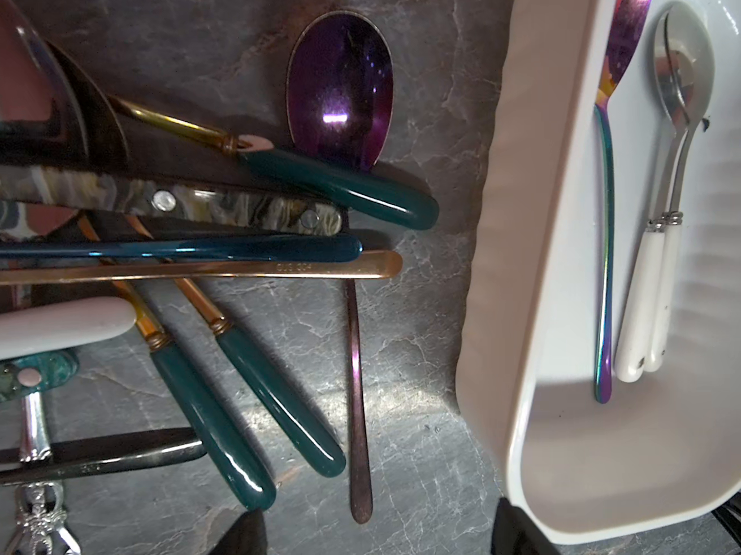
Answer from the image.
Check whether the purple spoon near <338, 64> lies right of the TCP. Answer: No
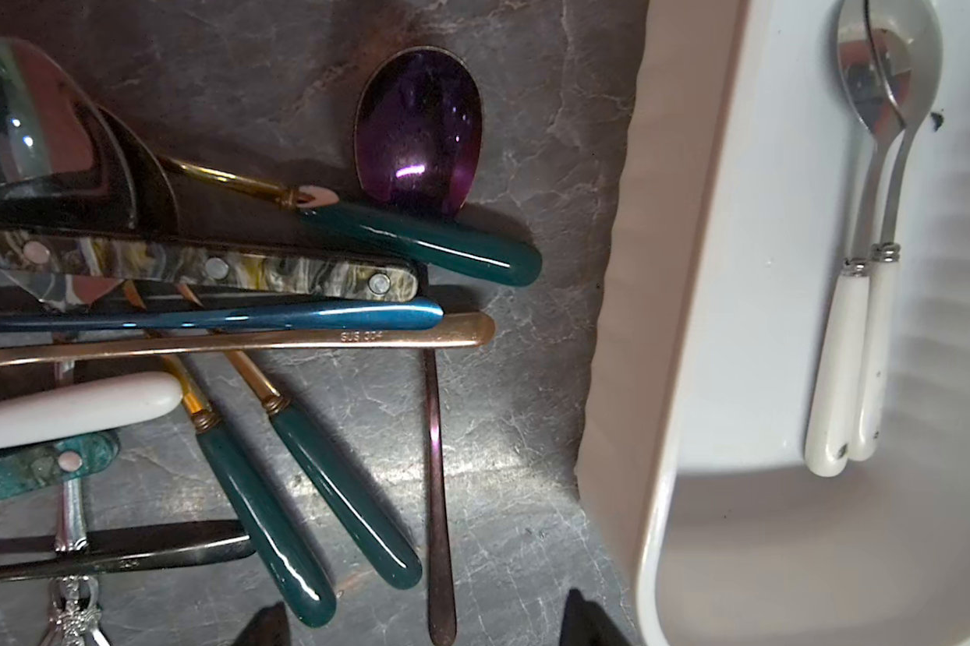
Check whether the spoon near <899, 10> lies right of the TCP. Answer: Yes
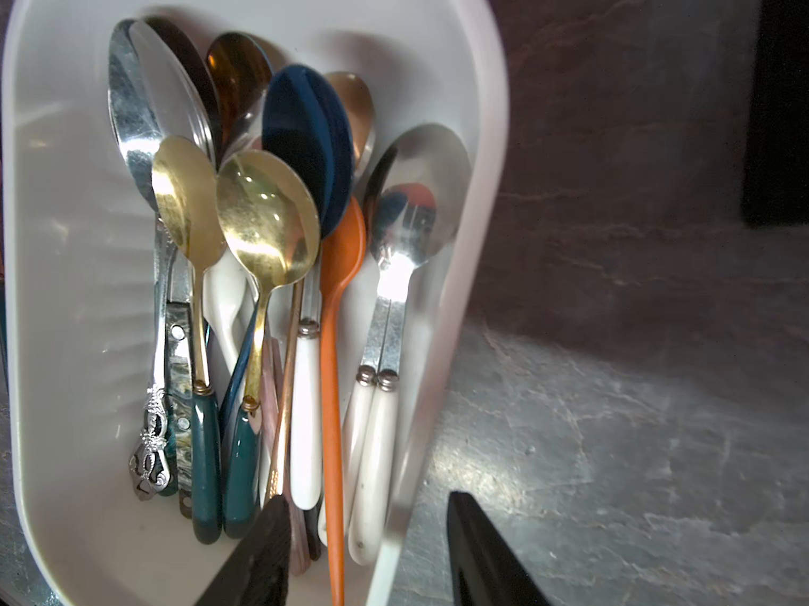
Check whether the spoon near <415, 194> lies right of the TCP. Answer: Yes
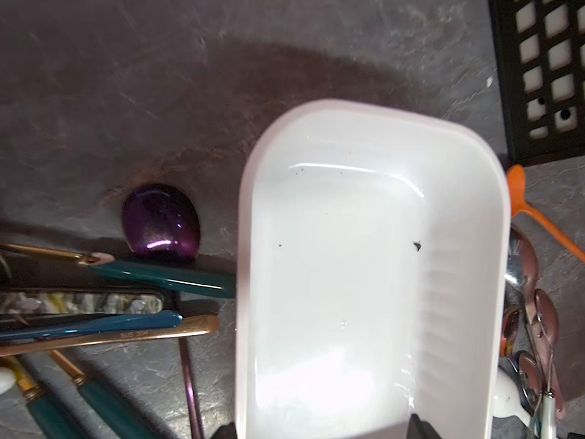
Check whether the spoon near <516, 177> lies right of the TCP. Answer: Yes
